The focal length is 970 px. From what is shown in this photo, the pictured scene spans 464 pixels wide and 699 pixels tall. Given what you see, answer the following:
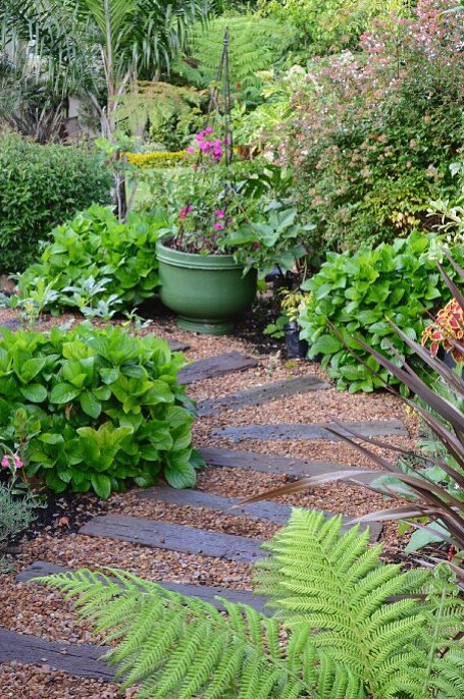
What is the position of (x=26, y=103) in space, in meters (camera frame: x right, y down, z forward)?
(-3.00, -3.59, 13.88)

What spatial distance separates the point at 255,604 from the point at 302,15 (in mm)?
9984

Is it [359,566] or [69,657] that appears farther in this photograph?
[69,657]

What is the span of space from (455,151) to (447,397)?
237 centimetres

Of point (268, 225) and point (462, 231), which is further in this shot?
point (268, 225)

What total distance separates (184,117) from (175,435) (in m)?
3.96

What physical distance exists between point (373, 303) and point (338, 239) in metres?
0.78

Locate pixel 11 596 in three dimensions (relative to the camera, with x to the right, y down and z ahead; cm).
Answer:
(-59, 66, 263)

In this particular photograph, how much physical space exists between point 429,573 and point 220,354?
3107 mm

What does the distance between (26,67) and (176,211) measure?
9.16 meters

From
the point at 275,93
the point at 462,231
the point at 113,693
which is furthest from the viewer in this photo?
the point at 275,93

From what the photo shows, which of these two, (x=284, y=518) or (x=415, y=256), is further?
(x=415, y=256)

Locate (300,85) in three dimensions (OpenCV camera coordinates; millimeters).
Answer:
(413, -1597, 5791)

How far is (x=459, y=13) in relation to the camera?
510 cm

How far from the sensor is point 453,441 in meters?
2.23

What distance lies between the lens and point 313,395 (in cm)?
449

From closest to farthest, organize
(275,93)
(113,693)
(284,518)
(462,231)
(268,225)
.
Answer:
(113,693), (284,518), (462,231), (268,225), (275,93)

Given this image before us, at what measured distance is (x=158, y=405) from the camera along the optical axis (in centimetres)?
341

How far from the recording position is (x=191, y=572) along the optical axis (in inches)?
109

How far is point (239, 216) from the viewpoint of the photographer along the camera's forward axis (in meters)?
5.35

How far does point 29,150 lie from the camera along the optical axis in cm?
708

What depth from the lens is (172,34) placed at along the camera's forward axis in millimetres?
8523

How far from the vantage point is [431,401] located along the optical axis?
2229 millimetres
